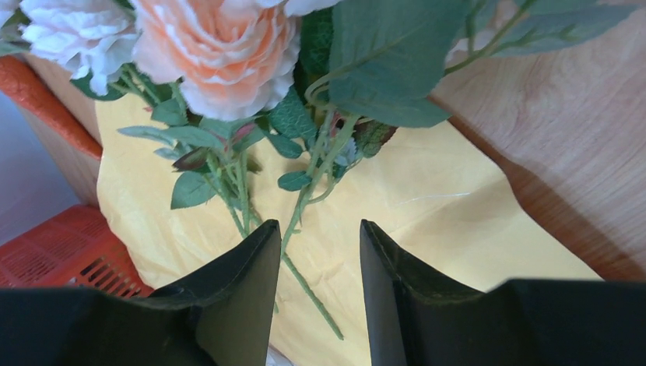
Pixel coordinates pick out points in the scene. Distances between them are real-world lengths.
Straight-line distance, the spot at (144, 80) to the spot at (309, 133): 12.4 cm.
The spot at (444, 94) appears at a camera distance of 14.2 cm.
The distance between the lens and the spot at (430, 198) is 18.1 cm.
